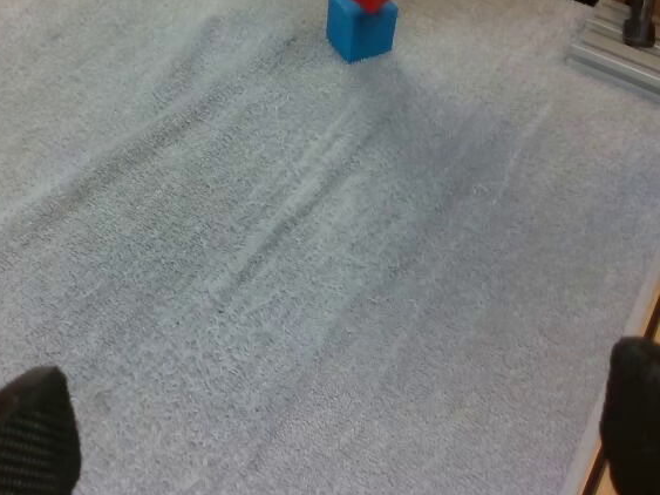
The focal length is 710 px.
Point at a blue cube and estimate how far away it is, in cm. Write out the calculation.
Pixel: (359, 33)
Edges: (327, 24), (392, 35)
Span in pixels = √((392 − 327)² + (35 − 24)²) = 66 px
Real span ≈ 5.2 cm
Distance = focal length × real span / span in pixels = 710 × 5.2 / 66 = 55.9 cm
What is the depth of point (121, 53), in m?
0.557
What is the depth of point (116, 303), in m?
0.421
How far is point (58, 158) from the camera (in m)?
0.489
